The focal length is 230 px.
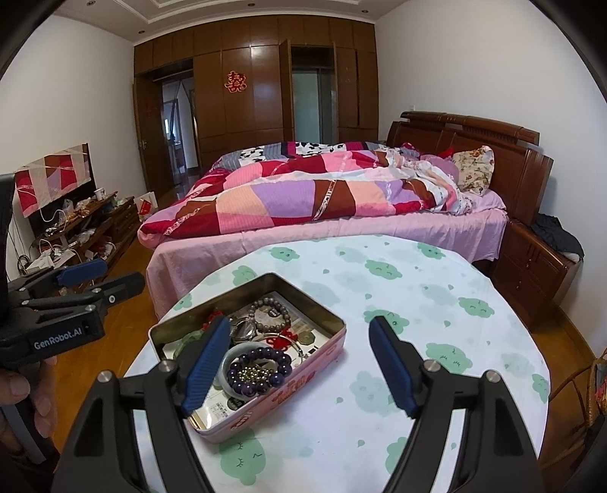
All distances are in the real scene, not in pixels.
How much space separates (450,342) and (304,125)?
4008 millimetres

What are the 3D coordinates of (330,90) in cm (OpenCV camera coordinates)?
(50.1, -243.9, 270.4)

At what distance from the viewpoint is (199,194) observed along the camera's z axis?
110.7cm

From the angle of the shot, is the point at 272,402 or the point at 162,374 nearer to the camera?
the point at 162,374

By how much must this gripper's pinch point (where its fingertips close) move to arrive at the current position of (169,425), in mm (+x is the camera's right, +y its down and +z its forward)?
(-38, 12, -82)

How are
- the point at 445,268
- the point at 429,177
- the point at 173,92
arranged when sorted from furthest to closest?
the point at 173,92 → the point at 429,177 → the point at 445,268

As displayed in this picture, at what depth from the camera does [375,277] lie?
379 millimetres

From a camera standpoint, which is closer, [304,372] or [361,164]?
[304,372]

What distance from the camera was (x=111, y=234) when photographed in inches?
62.09

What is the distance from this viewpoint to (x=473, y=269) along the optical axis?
0.365 meters

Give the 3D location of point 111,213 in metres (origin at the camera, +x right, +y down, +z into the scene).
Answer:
(-1.601, -0.393, 1.522)

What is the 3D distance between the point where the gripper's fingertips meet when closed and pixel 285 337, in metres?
0.164

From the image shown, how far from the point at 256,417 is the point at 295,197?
80.8cm

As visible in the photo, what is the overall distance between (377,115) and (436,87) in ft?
4.544

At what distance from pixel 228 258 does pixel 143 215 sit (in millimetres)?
2202

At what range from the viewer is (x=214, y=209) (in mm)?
866

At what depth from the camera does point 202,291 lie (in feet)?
1.182

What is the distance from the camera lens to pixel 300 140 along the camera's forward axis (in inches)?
141.75

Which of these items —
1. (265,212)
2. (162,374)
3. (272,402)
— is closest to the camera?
(162,374)

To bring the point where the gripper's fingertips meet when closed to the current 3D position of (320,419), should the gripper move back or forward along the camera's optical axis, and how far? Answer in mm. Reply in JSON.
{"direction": "forward", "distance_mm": 65}

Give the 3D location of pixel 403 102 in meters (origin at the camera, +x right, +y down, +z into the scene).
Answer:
(1.339, -1.954, 2.184)

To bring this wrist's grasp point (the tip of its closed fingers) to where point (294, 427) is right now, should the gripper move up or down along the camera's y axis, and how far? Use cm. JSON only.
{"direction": "down", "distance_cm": 13.2}

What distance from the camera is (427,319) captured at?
291 mm

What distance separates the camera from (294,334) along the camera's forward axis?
293 mm

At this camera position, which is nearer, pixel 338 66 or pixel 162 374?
pixel 162 374

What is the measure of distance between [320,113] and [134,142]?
9.696ft

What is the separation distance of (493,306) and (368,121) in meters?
3.432
